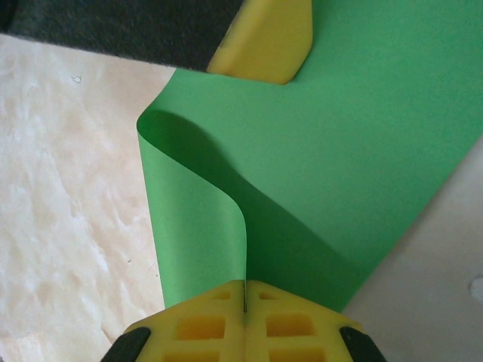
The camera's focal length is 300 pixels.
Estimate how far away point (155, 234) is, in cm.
12.1
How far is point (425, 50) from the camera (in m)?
0.076
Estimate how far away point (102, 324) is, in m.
0.139
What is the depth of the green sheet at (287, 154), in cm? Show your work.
Real size ≈ 10.8 cm
Opposite edges: (141, 154), (464, 154)
Apparent size = 464 − 141 = 323 px
Distance = focal length × real size ÷ apparent size = 300 × 10.8 ÷ 323 = 10.0 cm
